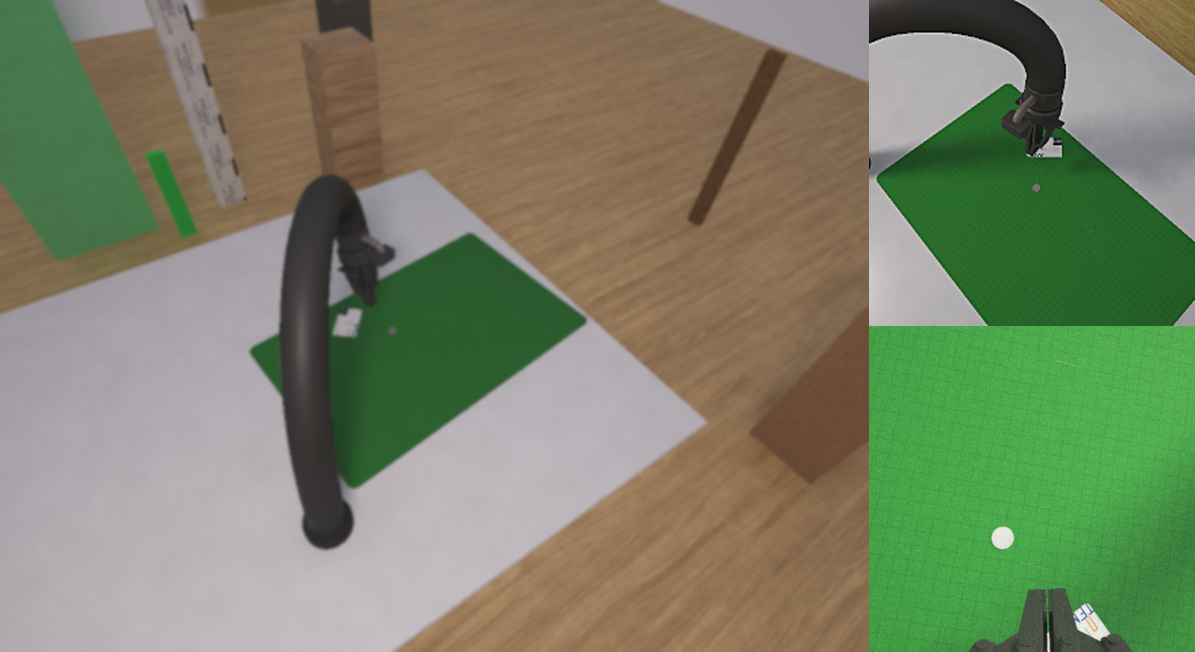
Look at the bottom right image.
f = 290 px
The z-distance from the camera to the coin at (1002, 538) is 0.24 m.
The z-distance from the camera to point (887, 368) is 0.26 m.
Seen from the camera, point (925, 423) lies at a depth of 0.25 m.
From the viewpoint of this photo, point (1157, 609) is 0.24 m away.
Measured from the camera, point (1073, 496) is 0.25 m away.
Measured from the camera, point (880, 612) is 0.24 m away.
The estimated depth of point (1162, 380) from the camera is 0.26 m.
